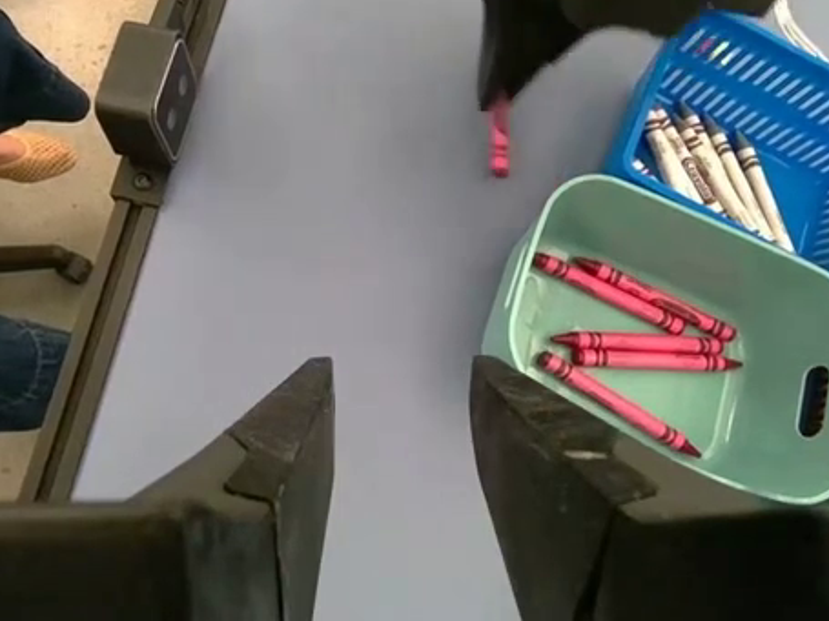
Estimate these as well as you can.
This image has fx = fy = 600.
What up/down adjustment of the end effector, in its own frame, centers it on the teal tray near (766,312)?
down: 56 mm
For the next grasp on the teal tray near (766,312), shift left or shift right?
right
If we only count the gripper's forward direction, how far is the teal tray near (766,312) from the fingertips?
175 mm
